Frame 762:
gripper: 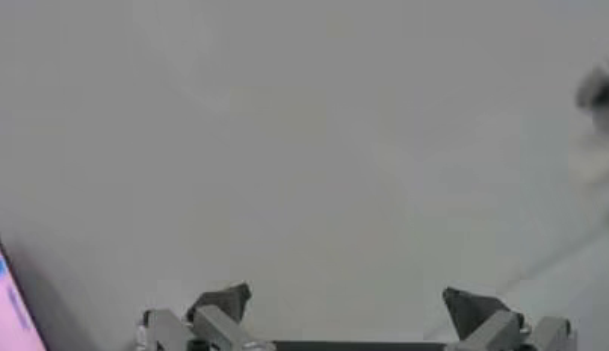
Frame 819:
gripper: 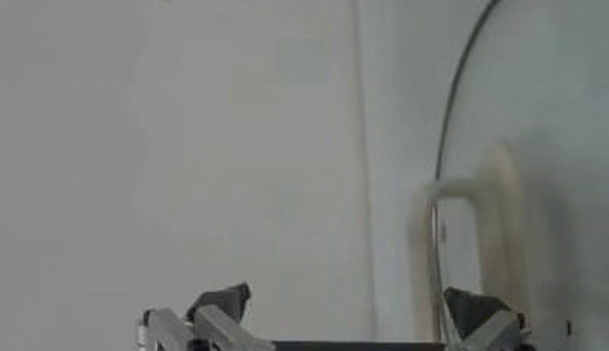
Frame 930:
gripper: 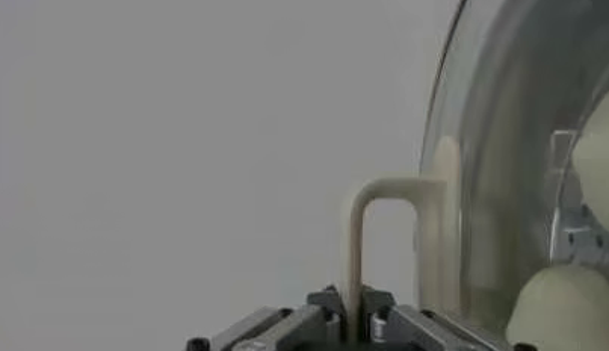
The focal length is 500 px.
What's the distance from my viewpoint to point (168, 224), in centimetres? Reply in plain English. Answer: It's about 50.7 cm away.
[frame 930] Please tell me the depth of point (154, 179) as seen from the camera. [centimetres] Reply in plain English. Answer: I'd say 50.7 cm.
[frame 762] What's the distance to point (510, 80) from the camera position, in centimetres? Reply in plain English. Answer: Looks like 61.3 cm.
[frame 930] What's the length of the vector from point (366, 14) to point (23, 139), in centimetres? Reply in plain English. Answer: roughly 37.1 cm
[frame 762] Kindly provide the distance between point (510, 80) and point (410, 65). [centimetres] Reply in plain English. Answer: roughly 12.7 cm
